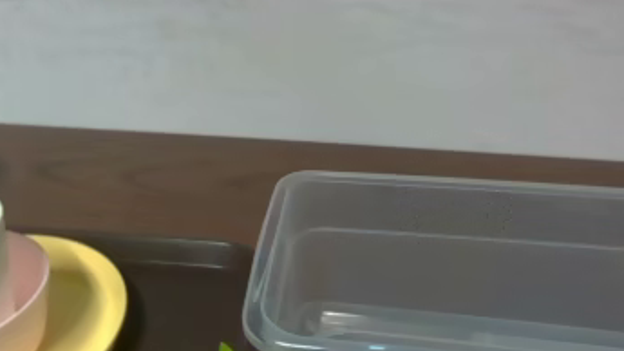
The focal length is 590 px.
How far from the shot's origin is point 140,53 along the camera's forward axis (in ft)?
1.972

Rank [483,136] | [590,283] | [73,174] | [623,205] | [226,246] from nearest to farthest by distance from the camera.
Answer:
1. [623,205]
2. [590,283]
3. [226,246]
4. [73,174]
5. [483,136]

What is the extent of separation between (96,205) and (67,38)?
209 millimetres

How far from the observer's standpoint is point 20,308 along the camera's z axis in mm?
305

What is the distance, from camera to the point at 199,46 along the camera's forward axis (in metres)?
0.591

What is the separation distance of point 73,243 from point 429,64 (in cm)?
36.1

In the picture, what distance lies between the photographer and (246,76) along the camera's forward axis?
0.599m

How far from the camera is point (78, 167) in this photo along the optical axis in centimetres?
56.3

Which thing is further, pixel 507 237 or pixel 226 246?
pixel 226 246

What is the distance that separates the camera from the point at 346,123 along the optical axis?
0.610 m

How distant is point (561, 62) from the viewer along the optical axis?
560mm

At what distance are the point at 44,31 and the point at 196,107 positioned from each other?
0.174 meters

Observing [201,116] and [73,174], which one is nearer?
[73,174]

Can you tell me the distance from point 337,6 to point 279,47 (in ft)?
0.223

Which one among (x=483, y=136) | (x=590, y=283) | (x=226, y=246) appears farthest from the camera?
(x=483, y=136)

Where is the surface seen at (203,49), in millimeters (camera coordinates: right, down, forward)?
(-109, -125, 592)

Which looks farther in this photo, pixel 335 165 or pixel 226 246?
pixel 335 165

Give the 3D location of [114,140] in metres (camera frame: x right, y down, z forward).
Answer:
(-0.211, -0.037, 0.619)

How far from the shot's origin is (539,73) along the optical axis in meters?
0.566

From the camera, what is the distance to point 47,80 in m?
0.625

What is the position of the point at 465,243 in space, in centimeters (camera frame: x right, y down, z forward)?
(8.4, 3.8, 32.6)

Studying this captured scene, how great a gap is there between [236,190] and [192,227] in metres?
0.068

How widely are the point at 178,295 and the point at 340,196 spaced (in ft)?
0.469
